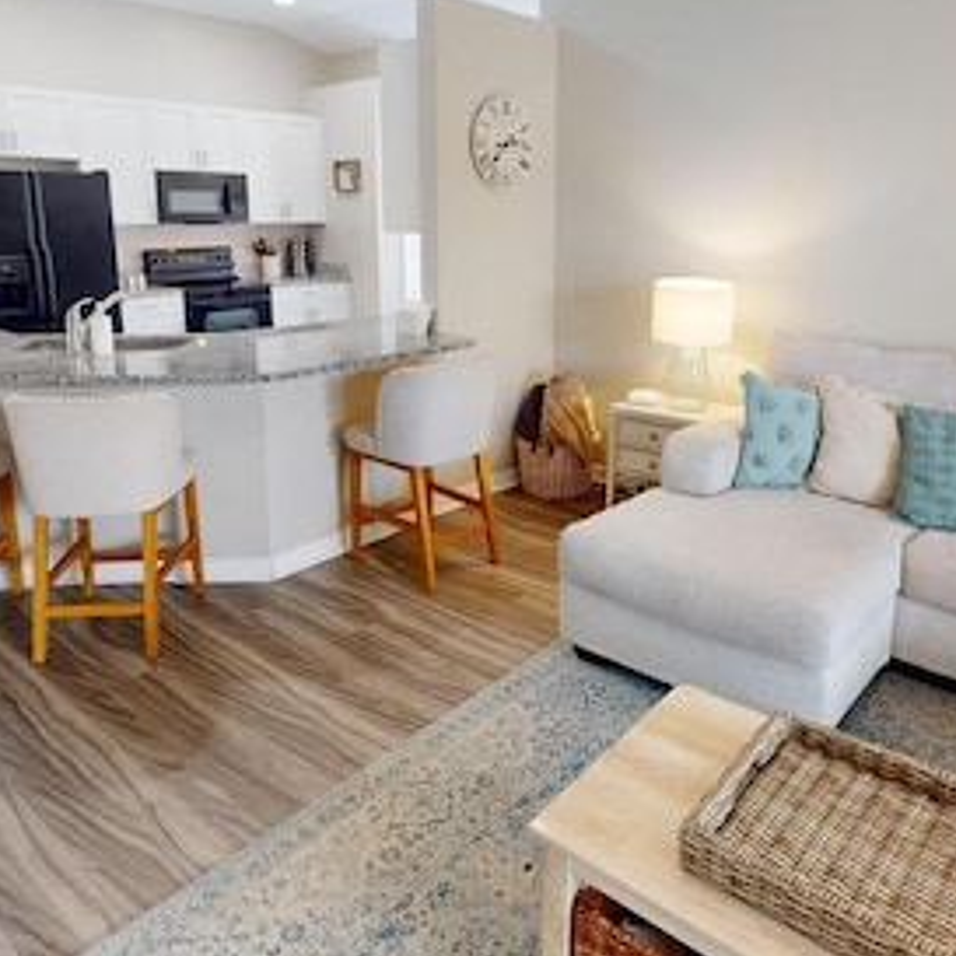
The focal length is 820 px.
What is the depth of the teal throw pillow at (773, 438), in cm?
276.0
